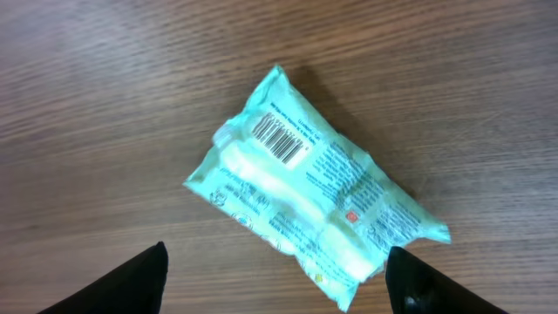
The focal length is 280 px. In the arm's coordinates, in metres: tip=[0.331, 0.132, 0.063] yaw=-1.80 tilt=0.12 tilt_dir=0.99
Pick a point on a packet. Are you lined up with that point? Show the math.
Packet: pixel (285, 174)
Going straight down, the gripper lands at: (287, 188)
Error right in the picture ≈ -0.002 m
Error up in the picture ≈ 0.007 m
Picture right, in the arm's axes = (cos(yaw), sin(yaw)) = (cos(-1.80), sin(-1.80)) = (-0.227, -0.974)
Picture up, in the arm's axes = (-sin(yaw), cos(yaw)) = (0.974, -0.227)
Move = error right × picture right + error up × picture up = -0.002 × (-0.227, -0.974) + 0.007 × (0.974, -0.227) = (0.007, 0.000) m
Goal = tip + move = (0.331, 0.132) + (0.007, 0.000) = (0.338, 0.132) m
Length of the move = √(0.007² + 0.000²) = 0.007 m
Lined up (within 0.02 m)? 0.007 < 0.02, so yes
